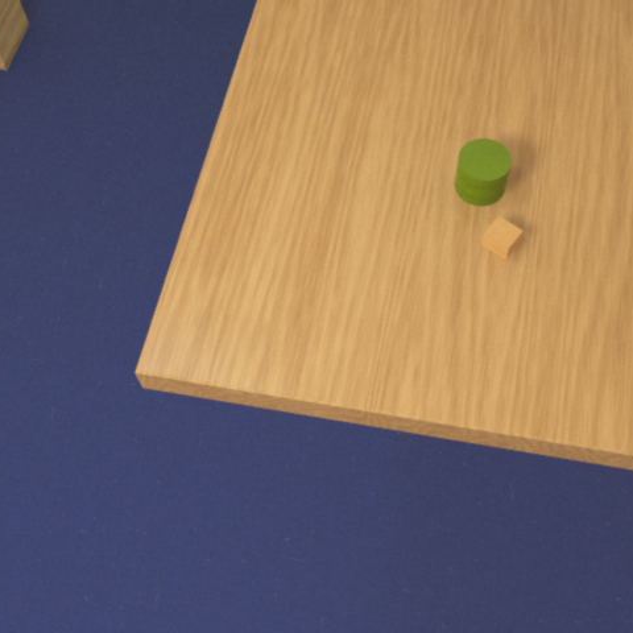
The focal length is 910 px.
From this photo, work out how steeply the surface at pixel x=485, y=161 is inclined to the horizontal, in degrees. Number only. 0
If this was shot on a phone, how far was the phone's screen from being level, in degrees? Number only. 29
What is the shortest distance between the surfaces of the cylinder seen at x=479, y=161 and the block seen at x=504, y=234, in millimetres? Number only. 22
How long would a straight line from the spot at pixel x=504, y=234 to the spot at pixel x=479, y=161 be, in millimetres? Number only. 61
